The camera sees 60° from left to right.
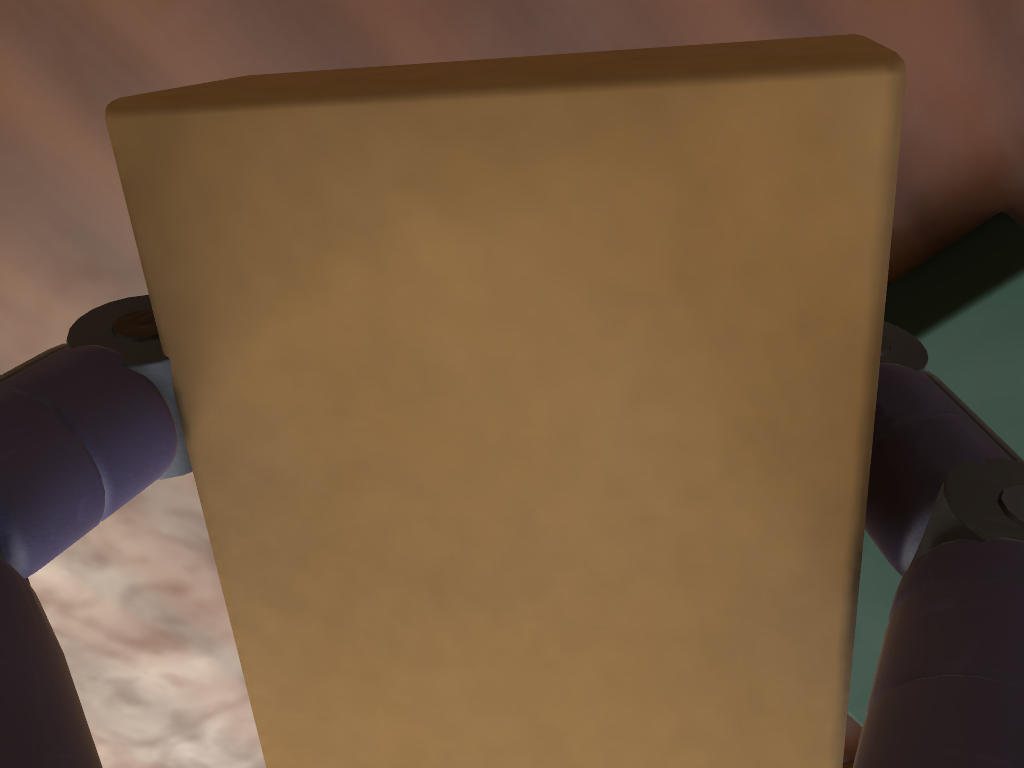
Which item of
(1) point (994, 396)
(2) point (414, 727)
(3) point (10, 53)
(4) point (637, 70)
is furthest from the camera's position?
(1) point (994, 396)

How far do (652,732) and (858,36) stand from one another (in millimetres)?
81

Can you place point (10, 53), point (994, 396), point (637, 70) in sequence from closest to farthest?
point (637, 70) → point (10, 53) → point (994, 396)

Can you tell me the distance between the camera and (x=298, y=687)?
11.9 centimetres

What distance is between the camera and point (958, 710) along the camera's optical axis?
0.068 m

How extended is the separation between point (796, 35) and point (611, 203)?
0.162 meters

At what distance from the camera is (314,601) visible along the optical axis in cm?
11.2

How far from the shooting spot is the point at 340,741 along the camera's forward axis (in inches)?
4.77

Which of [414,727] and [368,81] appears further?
[414,727]

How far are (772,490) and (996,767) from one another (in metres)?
0.032

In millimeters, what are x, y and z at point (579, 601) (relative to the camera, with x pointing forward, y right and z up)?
(101, 8, -25)

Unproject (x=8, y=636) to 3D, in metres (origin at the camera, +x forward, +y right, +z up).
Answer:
(0.070, -0.040, -0.020)

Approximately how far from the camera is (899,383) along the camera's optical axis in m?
0.107

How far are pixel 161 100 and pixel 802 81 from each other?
0.205 feet

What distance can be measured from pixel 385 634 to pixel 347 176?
57mm

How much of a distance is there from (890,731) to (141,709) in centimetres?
35.2

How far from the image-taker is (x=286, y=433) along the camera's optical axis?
0.336ft

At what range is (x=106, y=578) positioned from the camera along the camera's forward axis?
0.315 metres

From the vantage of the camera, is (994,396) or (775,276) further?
(994,396)

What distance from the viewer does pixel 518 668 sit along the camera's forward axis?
0.108 meters

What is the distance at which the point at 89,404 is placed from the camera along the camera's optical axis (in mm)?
96

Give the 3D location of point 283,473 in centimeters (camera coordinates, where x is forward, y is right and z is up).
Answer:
(10.5, -2.7, -1.1)

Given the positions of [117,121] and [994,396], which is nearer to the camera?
[117,121]
